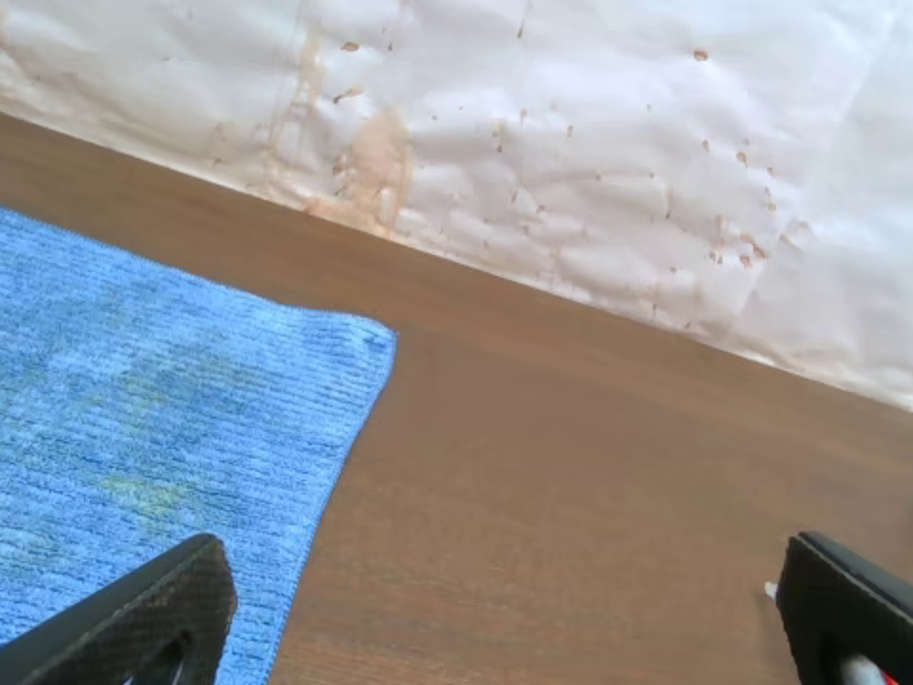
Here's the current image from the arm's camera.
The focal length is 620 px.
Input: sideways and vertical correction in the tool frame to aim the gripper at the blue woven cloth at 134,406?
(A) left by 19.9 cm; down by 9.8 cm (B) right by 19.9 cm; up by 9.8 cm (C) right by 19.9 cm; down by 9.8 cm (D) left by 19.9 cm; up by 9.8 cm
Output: A
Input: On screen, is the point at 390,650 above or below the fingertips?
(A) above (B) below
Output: B
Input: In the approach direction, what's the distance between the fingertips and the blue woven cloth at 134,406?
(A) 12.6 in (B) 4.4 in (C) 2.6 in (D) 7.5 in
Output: D
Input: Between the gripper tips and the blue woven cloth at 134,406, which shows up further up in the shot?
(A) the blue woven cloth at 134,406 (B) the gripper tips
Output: A
